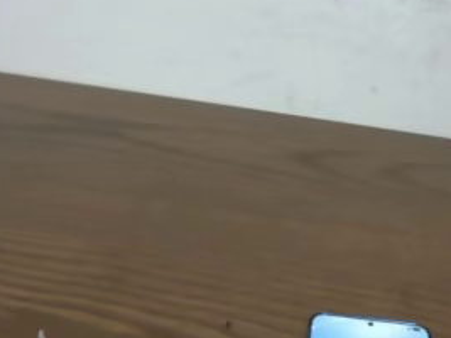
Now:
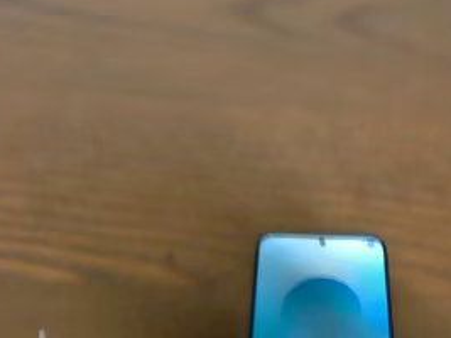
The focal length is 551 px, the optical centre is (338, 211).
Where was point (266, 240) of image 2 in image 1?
[318, 317]
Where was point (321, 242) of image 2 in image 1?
[370, 323]
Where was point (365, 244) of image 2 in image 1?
[411, 328]
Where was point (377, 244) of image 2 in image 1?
[422, 330]
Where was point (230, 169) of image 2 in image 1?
[287, 265]
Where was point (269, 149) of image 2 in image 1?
[322, 254]
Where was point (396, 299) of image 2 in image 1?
out of view
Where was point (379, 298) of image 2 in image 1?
out of view
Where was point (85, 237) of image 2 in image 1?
[153, 302]
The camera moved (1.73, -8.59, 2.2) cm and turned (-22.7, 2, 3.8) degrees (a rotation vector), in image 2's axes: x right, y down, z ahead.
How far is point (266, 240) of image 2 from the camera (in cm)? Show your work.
Same point in image 1: (318, 317)
Lens distortion: small
Corrected for the turn = (318, 317) rotated by (22.7, -2, -3.8) degrees = (298, 98)
Parallax in y = 98 − 240 = -142 px
Pixels from centre = 98 − 211 = -113 px
Depth = (focal length × move down − pixels from centre × move ahead) / parallax = (551 × (-8.59) − (-113) × 2.2) / (-142) = (-4733.09 − (-248.6)) / (-142) = -4484.49 / (-142) = 31.6 cm
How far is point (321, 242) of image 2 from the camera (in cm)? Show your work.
Same point in image 1: (370, 323)
Lens distortion: small
Corrected for the turn = (370, 323) rotated by (22.7, -2, -3.8) degrees = (350, 100)
Parallax in y = 100 − 242 = -142 px
Pixels from centre = 100 − 211 = -111 px
Depth = (focal length × move down − pixels from centre × move ahead) / parallax = (551 × (-8.59) − (-111) × 2.2) / (-142) = (-4733.09 − (-244.2)) / (-142) = -4488.89 / (-142) = 31.6 cm
